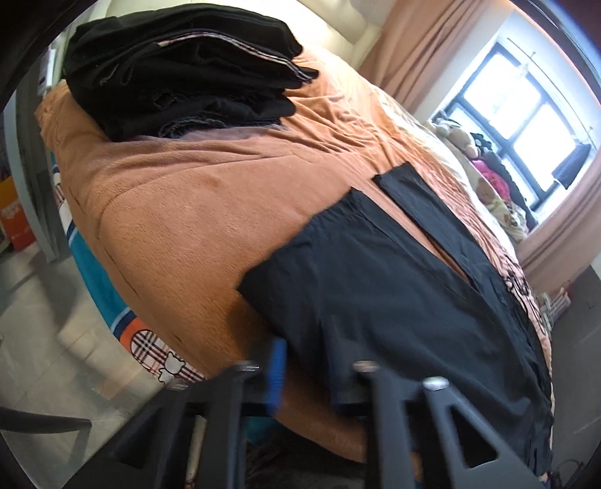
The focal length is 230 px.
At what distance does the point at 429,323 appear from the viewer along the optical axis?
0.615 feet

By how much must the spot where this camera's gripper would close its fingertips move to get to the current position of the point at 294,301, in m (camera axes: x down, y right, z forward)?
(-0.012, -0.004, -0.004)

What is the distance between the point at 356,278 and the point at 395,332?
0.170ft

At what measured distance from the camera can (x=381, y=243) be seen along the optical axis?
0.23 meters

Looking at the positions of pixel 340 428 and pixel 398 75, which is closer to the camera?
pixel 340 428

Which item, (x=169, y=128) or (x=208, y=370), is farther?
(x=169, y=128)

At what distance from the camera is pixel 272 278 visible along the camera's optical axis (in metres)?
0.13

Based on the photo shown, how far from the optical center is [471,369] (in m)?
0.17

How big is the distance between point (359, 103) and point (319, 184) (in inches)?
25.26

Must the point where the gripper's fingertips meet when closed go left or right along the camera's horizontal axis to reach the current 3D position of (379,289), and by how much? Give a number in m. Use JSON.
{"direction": "right", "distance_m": 0.063}

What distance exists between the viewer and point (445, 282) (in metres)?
0.25

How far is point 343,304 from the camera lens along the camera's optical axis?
0.499 feet

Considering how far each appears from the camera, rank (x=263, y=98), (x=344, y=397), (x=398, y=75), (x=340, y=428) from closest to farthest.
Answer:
1. (x=344, y=397)
2. (x=340, y=428)
3. (x=263, y=98)
4. (x=398, y=75)

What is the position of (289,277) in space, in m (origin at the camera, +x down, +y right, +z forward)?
(0.011, -0.008, 0.137)

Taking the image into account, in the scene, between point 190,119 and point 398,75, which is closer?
point 190,119

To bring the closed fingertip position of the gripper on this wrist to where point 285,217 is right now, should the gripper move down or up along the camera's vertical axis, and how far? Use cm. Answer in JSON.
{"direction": "up", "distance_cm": 6.8}

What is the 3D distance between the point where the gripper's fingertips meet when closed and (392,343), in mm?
70

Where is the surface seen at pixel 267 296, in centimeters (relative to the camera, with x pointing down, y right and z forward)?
(2.0, -1.9, 12.1)

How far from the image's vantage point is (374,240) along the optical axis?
0.23 meters

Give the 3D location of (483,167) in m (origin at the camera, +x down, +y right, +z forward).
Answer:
(-0.727, 1.434, 1.310)

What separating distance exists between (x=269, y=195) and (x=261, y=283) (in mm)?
97

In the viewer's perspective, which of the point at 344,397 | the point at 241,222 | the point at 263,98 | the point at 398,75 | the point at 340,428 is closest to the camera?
the point at 344,397

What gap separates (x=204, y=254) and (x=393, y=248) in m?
0.19

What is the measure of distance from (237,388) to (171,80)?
0.711ft

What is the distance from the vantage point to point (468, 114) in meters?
1.56

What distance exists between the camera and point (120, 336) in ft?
0.64
